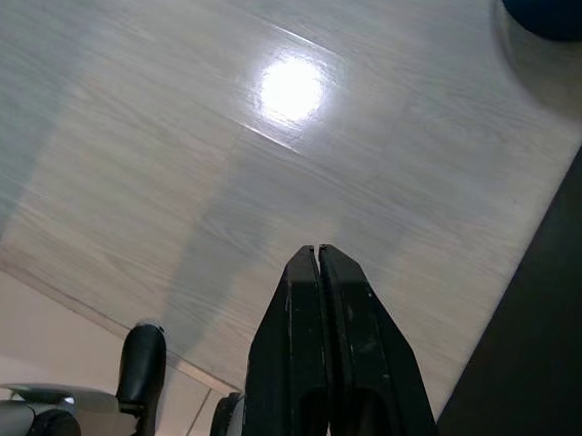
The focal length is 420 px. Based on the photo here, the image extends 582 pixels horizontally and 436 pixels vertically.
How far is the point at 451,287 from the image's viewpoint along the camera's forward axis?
0.629m

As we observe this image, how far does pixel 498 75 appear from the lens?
2.125ft

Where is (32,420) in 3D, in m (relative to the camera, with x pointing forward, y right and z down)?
(0.335, -0.211, 0.165)

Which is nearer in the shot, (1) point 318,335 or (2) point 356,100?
(1) point 318,335

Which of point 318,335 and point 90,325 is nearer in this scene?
point 318,335

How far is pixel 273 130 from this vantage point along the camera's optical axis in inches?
25.41

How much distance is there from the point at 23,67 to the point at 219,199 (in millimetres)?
391

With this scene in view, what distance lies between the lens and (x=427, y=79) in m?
0.647

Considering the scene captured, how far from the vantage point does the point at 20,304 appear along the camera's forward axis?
634 mm

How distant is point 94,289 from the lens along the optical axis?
63.6 centimetres

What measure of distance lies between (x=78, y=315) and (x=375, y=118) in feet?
1.810

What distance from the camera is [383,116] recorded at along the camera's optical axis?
0.644 metres

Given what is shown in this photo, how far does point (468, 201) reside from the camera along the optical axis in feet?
2.084

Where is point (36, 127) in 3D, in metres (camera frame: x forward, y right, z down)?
(0.648, -0.409, -0.145)

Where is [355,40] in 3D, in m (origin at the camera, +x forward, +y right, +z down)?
(0.653, 0.103, -0.283)

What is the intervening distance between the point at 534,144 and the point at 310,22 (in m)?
0.396

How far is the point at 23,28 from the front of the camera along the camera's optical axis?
65.9cm

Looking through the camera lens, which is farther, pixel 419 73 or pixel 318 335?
pixel 419 73

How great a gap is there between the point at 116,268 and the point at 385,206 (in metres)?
0.425

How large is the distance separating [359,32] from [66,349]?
675 mm

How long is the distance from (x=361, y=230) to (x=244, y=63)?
322 mm
